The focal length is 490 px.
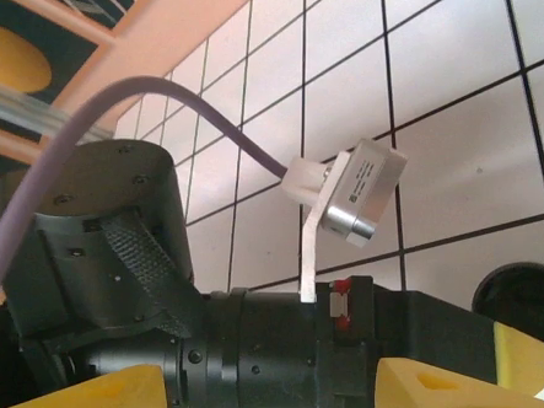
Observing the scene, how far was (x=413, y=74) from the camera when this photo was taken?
386 millimetres

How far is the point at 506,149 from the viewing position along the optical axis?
30.7 cm

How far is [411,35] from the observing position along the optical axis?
15.78 inches

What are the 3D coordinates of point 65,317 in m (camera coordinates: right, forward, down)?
(-0.078, 0.181, 0.043)

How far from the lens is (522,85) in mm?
312

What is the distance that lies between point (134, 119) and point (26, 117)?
0.209m

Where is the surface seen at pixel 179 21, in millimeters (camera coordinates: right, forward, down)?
(-132, 690, -260)

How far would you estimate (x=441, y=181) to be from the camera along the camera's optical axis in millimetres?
335

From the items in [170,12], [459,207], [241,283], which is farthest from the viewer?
[170,12]

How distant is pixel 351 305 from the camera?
0.602 ft

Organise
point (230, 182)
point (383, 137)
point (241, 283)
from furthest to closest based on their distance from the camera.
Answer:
1. point (230, 182)
2. point (241, 283)
3. point (383, 137)

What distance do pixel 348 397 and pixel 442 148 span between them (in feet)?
0.721

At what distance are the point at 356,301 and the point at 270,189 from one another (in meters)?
0.302

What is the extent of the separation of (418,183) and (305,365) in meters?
0.199

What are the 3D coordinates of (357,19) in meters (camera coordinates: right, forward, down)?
(0.081, 0.460, -0.174)

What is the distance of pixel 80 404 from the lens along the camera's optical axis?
72mm

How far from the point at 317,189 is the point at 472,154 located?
0.473 feet

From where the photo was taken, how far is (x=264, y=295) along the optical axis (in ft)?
0.703

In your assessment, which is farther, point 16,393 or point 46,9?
point 46,9

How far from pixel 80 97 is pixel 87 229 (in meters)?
0.785

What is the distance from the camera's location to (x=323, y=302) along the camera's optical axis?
185 millimetres

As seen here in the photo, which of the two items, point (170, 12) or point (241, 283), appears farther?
point (170, 12)
